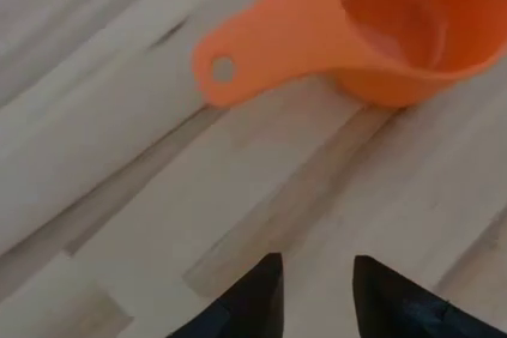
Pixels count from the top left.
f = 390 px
From the camera's view, to sweep the orange cup at <398, 42> away from the gripper, do you sweep to the right?
Yes

If the orange handle at <276, 46> had been mistakenly moved to exactly where the orange cup at <398, 42> is, which way would it need to go back in the image, left or right?
Left

